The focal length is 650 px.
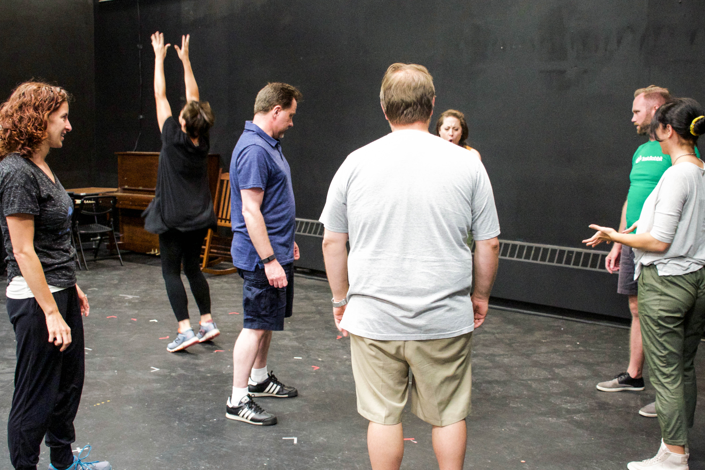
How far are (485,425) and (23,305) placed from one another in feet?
6.80

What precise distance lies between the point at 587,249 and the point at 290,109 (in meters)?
3.14

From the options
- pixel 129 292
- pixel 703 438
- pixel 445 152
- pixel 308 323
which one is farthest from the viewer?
pixel 129 292

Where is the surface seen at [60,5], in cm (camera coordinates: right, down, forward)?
(-373, -293, 832)

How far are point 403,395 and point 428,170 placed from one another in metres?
0.73

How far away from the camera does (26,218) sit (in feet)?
6.71

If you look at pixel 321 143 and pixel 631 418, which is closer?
pixel 631 418

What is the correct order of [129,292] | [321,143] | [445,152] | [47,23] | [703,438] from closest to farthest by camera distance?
[445,152], [703,438], [129,292], [321,143], [47,23]

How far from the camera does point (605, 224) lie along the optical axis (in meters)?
5.19

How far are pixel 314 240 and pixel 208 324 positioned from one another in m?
2.65

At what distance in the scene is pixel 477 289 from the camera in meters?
2.11

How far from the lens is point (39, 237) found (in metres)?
2.14

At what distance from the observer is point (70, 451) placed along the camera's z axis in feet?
8.09

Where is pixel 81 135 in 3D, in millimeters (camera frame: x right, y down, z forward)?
(-3629, -1329, 8730)

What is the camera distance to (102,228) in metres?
6.91

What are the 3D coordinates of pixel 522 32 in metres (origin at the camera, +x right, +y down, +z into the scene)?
(1.44, -1.72, 5.44)

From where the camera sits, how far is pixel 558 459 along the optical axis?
272cm

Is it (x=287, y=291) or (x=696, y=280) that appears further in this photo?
(x=287, y=291)

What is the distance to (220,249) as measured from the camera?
24.5ft

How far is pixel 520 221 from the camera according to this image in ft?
18.4

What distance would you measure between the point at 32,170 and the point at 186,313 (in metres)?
2.18

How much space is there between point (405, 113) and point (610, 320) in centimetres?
379

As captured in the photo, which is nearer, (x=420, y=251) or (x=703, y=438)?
(x=420, y=251)
